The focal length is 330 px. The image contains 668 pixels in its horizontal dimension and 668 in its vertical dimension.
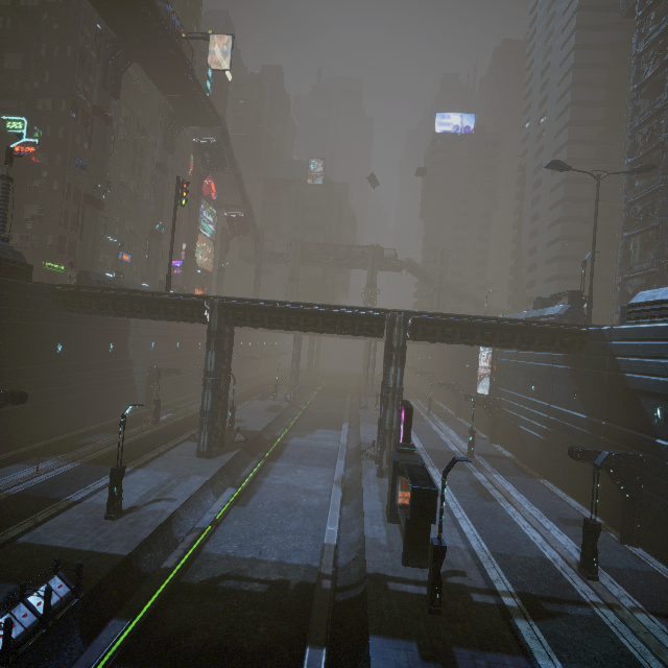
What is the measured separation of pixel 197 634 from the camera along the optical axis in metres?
11.8

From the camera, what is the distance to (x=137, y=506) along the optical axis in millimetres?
17719

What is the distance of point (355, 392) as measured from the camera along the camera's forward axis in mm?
67875

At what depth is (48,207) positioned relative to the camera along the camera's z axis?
36.2 metres

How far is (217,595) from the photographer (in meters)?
13.6

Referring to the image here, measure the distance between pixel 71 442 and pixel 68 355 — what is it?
7.00 m

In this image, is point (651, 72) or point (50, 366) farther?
point (651, 72)

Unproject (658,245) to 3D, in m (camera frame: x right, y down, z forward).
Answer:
(30.37, -8.26, 31.30)

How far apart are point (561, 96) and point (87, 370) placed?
77110mm

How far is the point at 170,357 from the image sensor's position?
4259 cm

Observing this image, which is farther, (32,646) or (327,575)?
(327,575)

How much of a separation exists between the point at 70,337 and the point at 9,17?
39378 mm

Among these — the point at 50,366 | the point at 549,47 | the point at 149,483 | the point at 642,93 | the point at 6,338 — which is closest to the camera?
the point at 149,483

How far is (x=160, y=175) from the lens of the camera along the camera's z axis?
146 ft

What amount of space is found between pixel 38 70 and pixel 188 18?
34061 millimetres

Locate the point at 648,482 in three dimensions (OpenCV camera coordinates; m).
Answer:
(16.46, 7.78, 17.47)

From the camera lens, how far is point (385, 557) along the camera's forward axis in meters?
15.2

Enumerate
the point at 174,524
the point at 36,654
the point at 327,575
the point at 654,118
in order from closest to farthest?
1. the point at 36,654
2. the point at 327,575
3. the point at 174,524
4. the point at 654,118

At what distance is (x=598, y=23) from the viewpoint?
5178 cm

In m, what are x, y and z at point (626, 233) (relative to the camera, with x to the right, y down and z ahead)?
(31.39, -10.80, 35.81)

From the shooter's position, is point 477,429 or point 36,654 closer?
point 36,654

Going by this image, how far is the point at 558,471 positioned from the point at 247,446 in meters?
24.9

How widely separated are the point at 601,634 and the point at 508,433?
23137 mm
